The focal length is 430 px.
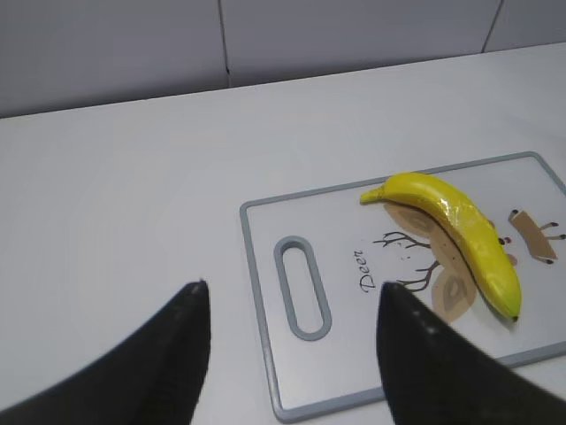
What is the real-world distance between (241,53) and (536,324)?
18.86 inches

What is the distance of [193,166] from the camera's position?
1.772 ft

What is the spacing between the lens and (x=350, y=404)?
0.354 m

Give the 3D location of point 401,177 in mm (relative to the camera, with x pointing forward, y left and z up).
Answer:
(471, -127, 24)

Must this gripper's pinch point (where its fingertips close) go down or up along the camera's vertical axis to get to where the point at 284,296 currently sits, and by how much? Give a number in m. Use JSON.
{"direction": "down", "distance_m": 0.060}

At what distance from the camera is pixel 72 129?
1.959 ft

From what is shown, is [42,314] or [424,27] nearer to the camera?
[42,314]

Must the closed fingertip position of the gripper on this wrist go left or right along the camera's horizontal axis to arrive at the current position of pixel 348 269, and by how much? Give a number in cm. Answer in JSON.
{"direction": "right", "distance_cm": 6.0}

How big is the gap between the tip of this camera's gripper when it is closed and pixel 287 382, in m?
0.274

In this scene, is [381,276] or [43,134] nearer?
[381,276]

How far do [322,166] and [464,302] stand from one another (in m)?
0.219

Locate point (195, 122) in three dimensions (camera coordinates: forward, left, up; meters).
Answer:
(0.593, 0.122, 0.105)

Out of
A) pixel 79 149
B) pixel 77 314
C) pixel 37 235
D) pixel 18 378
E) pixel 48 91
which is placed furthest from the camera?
pixel 48 91

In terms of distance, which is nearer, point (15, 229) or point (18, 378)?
point (18, 378)

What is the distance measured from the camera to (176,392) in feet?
0.297

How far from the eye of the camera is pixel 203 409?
362 millimetres

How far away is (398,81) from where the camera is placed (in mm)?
627

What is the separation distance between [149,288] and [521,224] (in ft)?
1.269

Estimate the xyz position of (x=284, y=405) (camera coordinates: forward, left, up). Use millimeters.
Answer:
(355, 1, -167)

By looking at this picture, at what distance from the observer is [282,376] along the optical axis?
369mm

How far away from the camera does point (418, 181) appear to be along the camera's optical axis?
1.513 ft

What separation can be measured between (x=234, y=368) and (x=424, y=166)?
1.024ft

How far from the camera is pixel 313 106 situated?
1.971ft

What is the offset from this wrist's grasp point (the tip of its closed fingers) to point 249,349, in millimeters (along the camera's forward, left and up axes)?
(271, 34, -101)

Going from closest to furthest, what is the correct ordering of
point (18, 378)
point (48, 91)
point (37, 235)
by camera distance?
point (18, 378), point (37, 235), point (48, 91)

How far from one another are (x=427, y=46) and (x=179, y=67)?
1.195 ft

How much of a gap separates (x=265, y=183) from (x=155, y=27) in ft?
0.832
